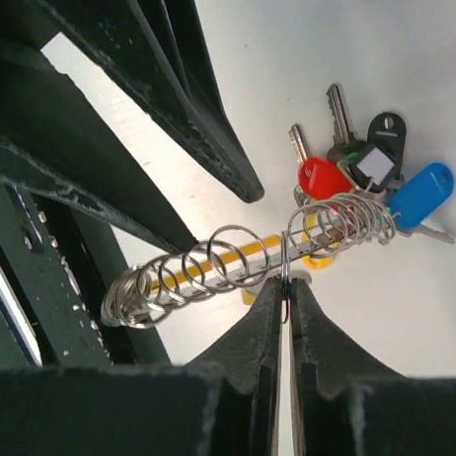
### Width of the small blue-capped key at 421,194 please.
0.02 m

### Estimate the actual length of the small blue-capped key at 421,194.
0.04 m

### the depth at the small blue-capped key at 421,194?
0.23 m

